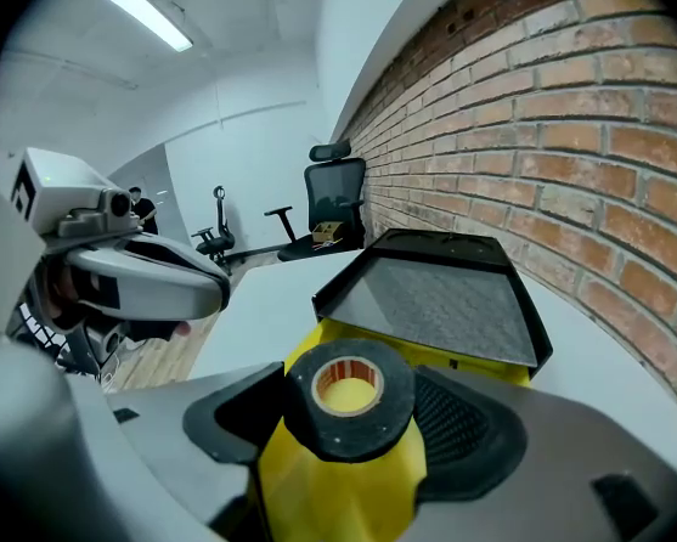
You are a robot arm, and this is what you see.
Along the camera's viewing axis, point (450, 174) is 0.5 m out.
Along the camera's viewing axis, point (226, 258) is 2.8 m out.
Along the camera's viewing axis, point (247, 225) is 2.6 m out.
Along the camera's viewing axis, point (212, 191) is 2.3 m out.
Along the camera's viewing axis, point (258, 153) is 2.2 m out.
Along the camera's viewing axis, point (299, 294) is 0.3 m out.
Point (249, 328) lies at roughly 0.3 m from the camera.
From point (258, 153) to point (247, 225) it is 1.0 m.
